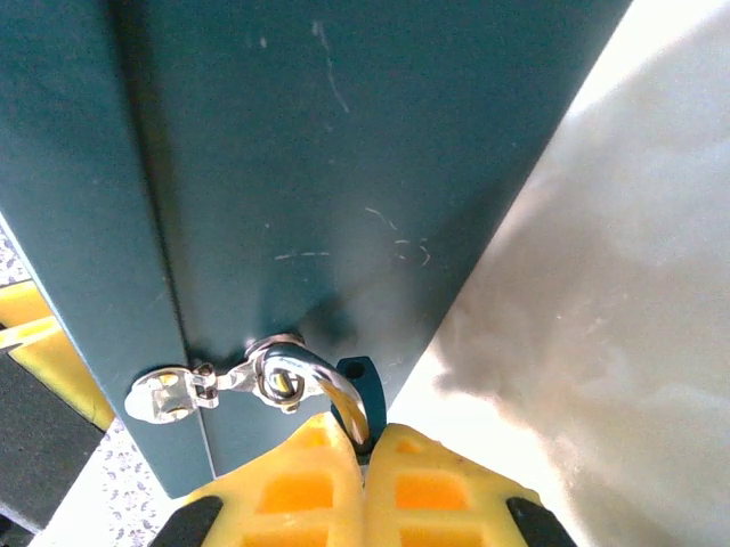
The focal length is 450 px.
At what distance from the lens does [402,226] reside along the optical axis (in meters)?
0.073

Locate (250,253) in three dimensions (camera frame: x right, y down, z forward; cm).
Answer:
(-1.7, -0.4, 6.6)

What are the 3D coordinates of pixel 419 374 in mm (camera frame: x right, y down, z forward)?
(16, 28, 130)

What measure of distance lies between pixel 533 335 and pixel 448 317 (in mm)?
29

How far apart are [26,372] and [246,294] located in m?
0.092

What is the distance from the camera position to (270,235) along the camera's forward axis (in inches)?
2.51

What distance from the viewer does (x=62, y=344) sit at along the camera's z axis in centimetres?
12.9

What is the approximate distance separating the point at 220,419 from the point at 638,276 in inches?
3.84

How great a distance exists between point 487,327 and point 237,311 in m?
0.052

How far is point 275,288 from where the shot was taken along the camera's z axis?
7.6 cm

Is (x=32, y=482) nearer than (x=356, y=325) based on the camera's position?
No

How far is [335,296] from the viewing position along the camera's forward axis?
85mm

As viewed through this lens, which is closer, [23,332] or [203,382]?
[203,382]

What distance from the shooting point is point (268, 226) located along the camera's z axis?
0.203 feet

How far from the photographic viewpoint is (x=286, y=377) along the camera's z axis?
0.091 metres

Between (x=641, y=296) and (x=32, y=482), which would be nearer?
(x=641, y=296)

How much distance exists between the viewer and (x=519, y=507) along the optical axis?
61 millimetres

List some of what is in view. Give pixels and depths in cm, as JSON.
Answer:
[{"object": "silvery shackle", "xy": [339, 389], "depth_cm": 8.2}, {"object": "Starry Night box", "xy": [321, 171], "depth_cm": 5.7}, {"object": "hasp", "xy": [172, 393], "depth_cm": 8.8}]
